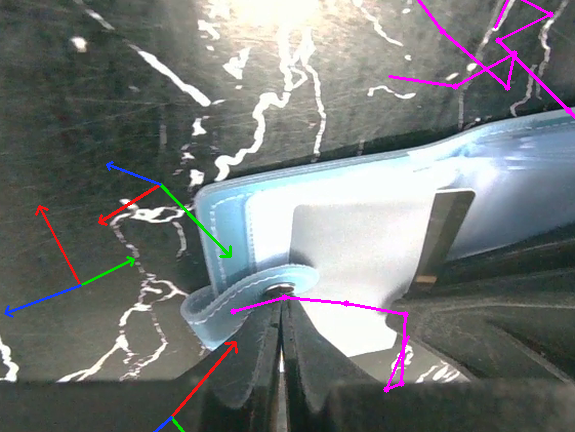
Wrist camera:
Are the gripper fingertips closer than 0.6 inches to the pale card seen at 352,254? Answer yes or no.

No

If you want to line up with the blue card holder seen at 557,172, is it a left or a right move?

From what I can see, right.

